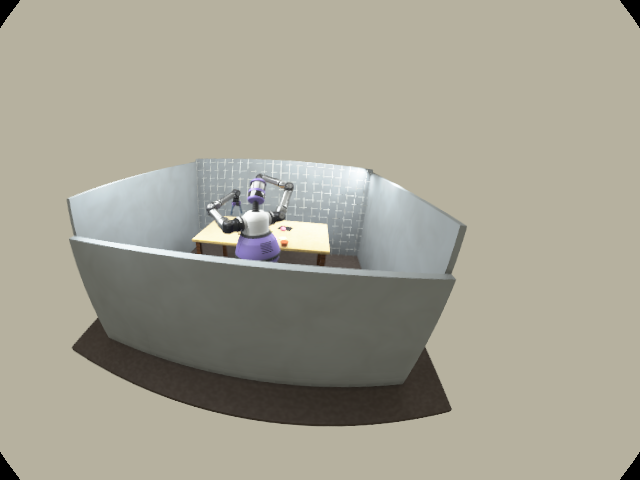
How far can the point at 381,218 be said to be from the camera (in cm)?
296.5

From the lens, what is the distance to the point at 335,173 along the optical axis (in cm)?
368.4

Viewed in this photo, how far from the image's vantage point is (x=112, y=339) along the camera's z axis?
5.411ft

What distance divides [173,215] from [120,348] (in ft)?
6.882

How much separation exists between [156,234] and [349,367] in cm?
288.7

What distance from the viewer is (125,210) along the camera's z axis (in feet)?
6.393

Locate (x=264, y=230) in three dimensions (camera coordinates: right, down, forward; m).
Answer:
(-0.473, -0.081, 1.934)

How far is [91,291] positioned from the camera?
4.588 ft

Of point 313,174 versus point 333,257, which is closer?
point 313,174

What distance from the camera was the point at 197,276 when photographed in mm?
1301

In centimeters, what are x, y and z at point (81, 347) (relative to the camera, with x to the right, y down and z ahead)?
(-262.8, 118.4, 135.8)

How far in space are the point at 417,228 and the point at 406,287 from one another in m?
0.737

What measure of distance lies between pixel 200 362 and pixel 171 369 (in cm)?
35.4

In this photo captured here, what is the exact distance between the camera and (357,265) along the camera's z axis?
393.6 centimetres

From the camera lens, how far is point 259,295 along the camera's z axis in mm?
1351

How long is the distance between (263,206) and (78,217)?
2.916 metres

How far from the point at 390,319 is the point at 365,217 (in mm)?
2622

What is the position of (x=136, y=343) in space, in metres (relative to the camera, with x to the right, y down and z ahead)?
(-1.830, 1.032, 1.631)

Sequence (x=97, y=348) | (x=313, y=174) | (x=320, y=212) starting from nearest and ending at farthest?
(x=97, y=348) → (x=313, y=174) → (x=320, y=212)

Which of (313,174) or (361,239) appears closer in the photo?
(313,174)

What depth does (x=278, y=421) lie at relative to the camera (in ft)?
4.579

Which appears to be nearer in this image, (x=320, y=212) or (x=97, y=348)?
(x=97, y=348)

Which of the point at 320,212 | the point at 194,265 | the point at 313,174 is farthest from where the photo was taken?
the point at 320,212
